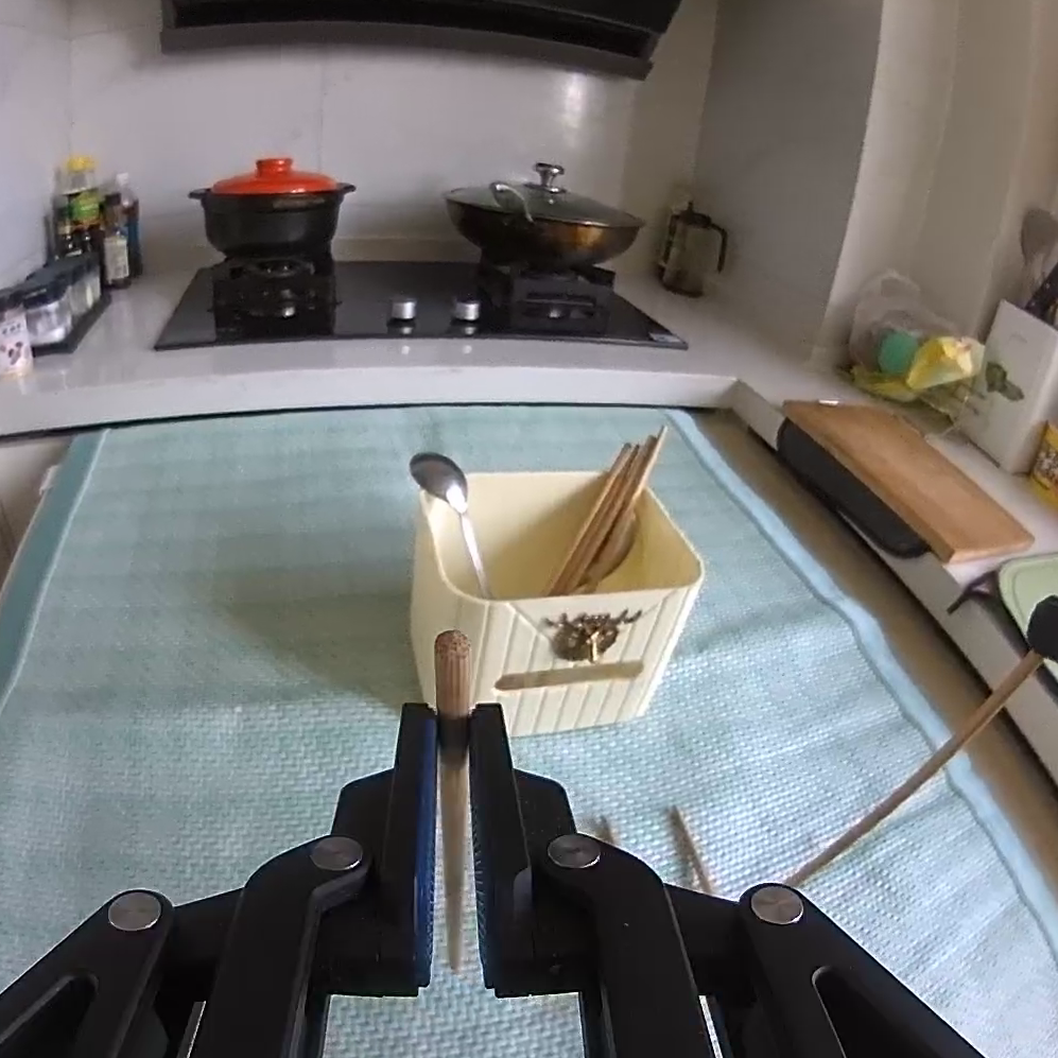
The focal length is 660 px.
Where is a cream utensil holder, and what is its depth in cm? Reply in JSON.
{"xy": [559, 660], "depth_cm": 38.2}
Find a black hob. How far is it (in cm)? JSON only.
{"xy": [294, 296], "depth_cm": 89.4}
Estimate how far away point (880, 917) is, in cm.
31.4
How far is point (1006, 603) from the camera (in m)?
0.46
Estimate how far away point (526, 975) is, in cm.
6.1
